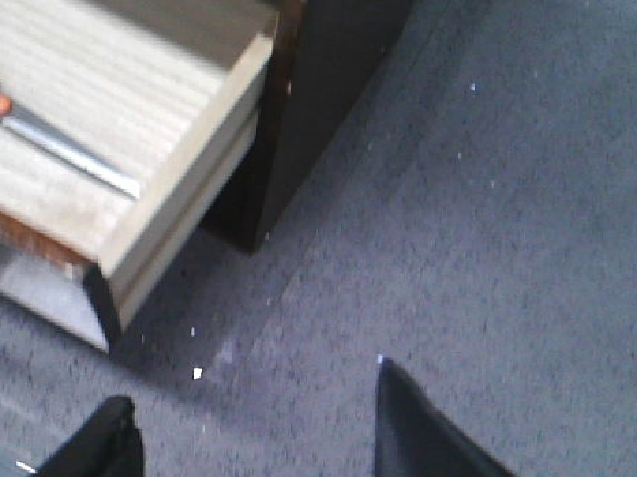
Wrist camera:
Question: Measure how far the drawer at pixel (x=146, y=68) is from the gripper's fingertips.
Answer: The gap is 0.257 meters.

